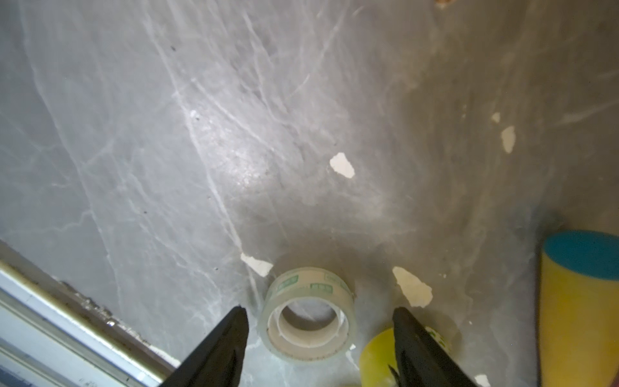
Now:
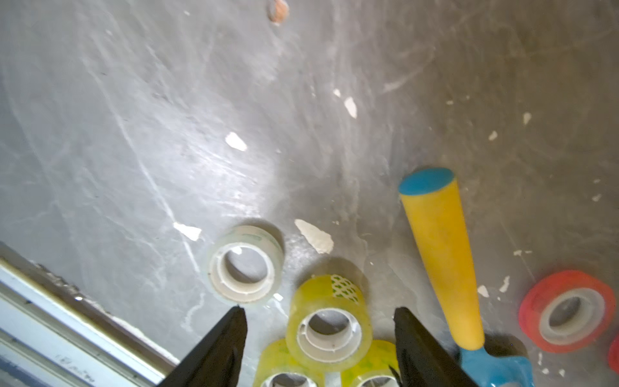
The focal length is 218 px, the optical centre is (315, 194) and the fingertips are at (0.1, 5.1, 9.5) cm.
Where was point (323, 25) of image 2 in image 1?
[508, 17]
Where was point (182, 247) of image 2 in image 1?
[247, 282]
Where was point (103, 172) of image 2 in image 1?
[156, 183]
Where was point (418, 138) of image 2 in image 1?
[581, 190]
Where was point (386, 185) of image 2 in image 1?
[519, 240]
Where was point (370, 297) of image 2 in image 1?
[457, 356]
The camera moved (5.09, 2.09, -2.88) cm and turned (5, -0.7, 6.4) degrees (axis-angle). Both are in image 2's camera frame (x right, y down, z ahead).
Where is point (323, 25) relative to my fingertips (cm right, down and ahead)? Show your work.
In image 1: (508, 17)
Lens distortion: small
Without the rotation = (508, 17) rotated by (-5, 0.7, -6.4) degrees = (481, 26)
Parallax in x = 481 - 323 = 158 px
Pixels from centre = 481 - 315 = 166 px
Depth = (focal length × move right - pixels from centre × move ahead) / parallax = (218 × 5.09 - 166 × (-2.88)) / 158 = (1109.62 - (-478.08)) / 158 = 1587.7 / 158 = 10.0 cm
Right of the camera ≈ 0.3 cm
Down from the camera ≈ -7.2 cm
From the fingertips = (right, down, depth) - fingertips = (0.3, -7.2, 10.0) - (0.1, 5.1, 9.5) = (0.2, -12.3, 0.5) cm
Is that point where the fingertips would close? no
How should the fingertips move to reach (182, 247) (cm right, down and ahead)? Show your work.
In image 1: (247, 282)
Lens distortion: small
Without the rotation = (247, 282) rotated by (-5, 0.7, -6.4) degrees = (259, 312)
Parallax in x = 259 - 182 = 77 px
Pixels from centre = 259 - 315 = -56 px
Depth = (focal length × move right - pixels from centre × move ahead) / parallax = (218 × 5.09 - (-56) × (-2.88)) / 77 = (1109.62 - 161.28) / 77 = 948.34 / 77 = 12.3 cm
Right of the camera ≈ -7.5 cm
Down from the camera ≈ 2.8 cm
From the fingertips = (right, down, depth) - fingertips = (-7.5, 2.8, 12.3) - (0.1, 5.1, 9.5) = (-7.6, -2.3, 2.8) cm
Is that point where the fingertips would close? no
